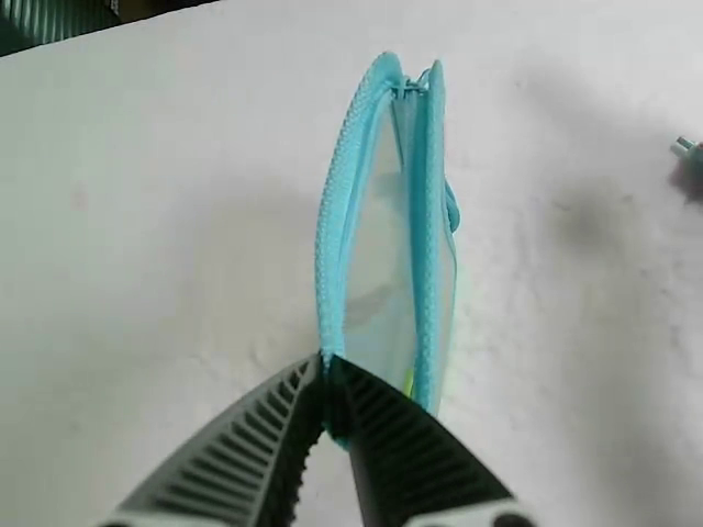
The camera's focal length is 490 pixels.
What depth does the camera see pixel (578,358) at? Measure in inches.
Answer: 12.0 in
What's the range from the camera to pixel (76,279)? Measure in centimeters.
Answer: 36.2 cm
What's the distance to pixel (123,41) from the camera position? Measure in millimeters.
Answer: 407 mm
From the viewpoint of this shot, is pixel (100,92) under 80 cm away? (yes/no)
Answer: Yes
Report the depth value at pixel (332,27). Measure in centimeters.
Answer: 39.0 cm
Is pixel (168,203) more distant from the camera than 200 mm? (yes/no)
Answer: Yes
